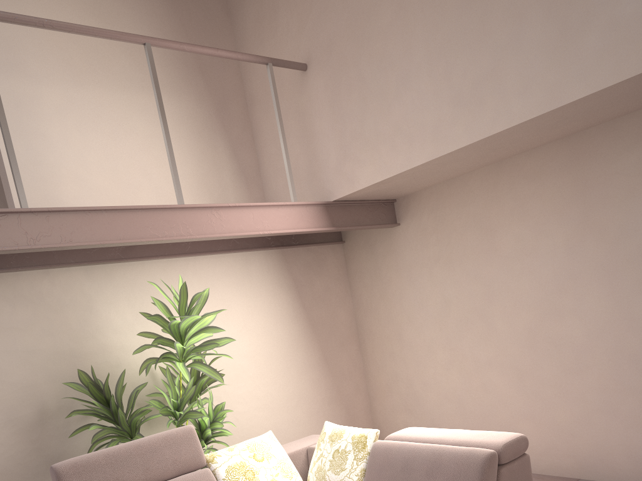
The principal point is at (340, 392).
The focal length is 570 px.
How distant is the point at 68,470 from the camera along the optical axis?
2.85 m

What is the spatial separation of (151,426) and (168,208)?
1.53m

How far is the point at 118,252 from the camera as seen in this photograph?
153 inches

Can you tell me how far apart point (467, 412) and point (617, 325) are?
1.38m

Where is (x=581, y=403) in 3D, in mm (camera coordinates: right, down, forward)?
(1622, 73, 3821)

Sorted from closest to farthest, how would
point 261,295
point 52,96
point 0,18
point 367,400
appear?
point 0,18 → point 52,96 → point 261,295 → point 367,400

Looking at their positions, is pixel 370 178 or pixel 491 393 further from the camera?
pixel 491 393

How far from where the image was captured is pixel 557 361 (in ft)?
12.7

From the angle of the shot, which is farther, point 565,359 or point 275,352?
point 275,352

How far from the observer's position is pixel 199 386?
3.84 metres

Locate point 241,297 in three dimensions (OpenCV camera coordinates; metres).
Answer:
(-0.79, -0.75, 4.53)

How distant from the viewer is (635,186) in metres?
3.27

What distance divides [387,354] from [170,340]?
2.18m

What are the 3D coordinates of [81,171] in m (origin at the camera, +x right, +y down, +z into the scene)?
(-1.75, -1.50, 3.85)

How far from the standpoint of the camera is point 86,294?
3775 mm

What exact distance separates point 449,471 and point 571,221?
195 centimetres

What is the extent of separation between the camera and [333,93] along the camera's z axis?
3934 millimetres

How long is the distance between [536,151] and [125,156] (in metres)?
2.82

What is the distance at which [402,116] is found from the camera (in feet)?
11.6

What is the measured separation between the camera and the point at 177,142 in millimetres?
4288

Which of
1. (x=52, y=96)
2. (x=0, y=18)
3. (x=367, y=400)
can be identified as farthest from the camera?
(x=367, y=400)

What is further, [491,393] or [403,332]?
[403,332]

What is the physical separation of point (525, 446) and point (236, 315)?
2.58 metres
